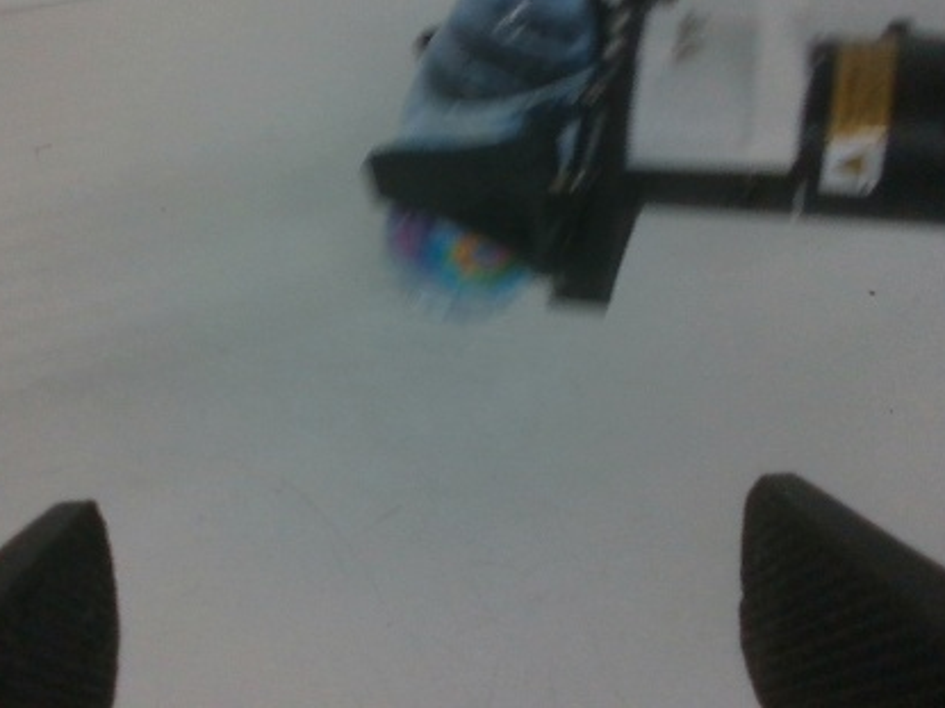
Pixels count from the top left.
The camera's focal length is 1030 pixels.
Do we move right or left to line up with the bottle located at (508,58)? Right.
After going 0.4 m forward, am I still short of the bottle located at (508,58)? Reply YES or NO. NO.
